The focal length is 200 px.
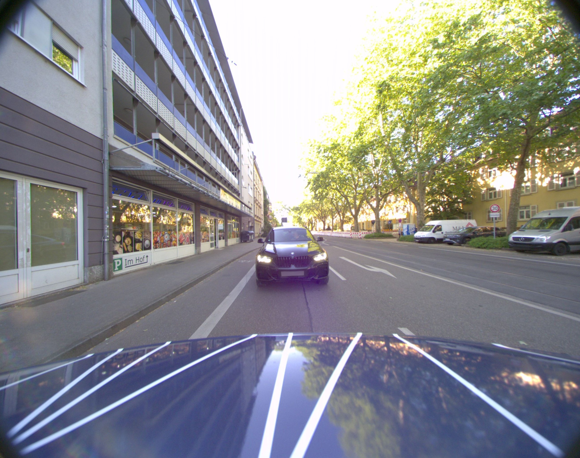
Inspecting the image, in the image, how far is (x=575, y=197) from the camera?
19.4 meters

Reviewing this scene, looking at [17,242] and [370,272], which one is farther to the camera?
[370,272]

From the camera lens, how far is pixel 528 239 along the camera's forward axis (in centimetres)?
1141

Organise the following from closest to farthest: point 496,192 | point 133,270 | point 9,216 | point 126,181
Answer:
point 9,216, point 126,181, point 133,270, point 496,192

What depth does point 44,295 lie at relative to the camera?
434 centimetres

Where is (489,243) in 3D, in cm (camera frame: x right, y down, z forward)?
(1424, 86, 1459)

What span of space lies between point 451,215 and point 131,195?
36037 mm

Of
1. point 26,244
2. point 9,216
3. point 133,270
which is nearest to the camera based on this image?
point 9,216

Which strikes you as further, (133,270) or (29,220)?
(133,270)

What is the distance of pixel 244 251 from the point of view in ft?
49.3

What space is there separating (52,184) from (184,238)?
641 centimetres

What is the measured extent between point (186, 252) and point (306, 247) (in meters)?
7.59

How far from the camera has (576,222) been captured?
433 inches

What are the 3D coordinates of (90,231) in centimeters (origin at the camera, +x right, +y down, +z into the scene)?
(-521, 0, 528)

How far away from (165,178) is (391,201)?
54890mm

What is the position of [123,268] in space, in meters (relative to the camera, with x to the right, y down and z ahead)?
(-5.37, 1.18, 6.52)

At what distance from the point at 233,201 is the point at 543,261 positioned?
17.9 meters

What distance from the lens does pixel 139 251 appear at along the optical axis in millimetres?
7259

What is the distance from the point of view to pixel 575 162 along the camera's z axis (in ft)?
63.6

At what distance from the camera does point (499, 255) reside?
1249 cm

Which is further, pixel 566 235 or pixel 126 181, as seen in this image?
pixel 566 235

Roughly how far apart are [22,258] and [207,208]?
990 cm

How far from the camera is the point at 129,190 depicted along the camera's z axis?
276 inches
